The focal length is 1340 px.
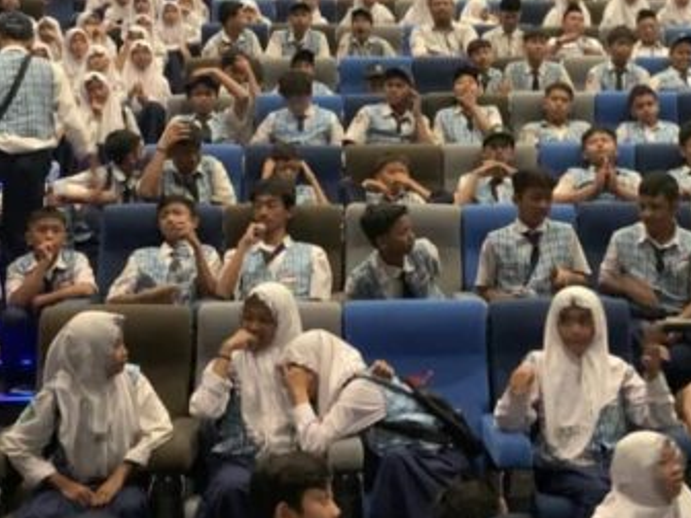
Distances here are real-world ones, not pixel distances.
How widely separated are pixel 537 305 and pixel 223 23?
577cm

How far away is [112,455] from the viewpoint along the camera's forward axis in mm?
4443

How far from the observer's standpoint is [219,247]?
6218mm

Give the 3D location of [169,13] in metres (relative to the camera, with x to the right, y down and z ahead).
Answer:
(-1.36, -1.92, 10.73)

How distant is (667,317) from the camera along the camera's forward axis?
5.44 m

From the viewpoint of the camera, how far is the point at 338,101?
27.8 feet

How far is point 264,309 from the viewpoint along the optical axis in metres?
4.79

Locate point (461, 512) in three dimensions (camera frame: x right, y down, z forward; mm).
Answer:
(319, 699, 3643)

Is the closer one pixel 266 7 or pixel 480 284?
pixel 480 284

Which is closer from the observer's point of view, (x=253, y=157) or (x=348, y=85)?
(x=253, y=157)

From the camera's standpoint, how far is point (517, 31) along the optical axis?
10.3 m

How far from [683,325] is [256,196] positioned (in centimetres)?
209

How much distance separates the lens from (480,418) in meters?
4.98

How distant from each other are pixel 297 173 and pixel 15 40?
1514mm

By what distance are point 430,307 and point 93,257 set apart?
2186 millimetres

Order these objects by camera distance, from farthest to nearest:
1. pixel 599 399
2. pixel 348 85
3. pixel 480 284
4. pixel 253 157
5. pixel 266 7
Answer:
pixel 266 7
pixel 348 85
pixel 253 157
pixel 480 284
pixel 599 399

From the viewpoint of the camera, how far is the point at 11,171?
655 centimetres

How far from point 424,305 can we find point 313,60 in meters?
4.28

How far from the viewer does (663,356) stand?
4.68m

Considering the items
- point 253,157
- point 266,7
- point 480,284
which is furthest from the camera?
point 266,7

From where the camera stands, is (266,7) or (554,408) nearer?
(554,408)

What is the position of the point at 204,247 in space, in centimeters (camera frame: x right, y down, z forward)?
(-62, -5, 598)

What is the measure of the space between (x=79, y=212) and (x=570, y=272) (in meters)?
2.67
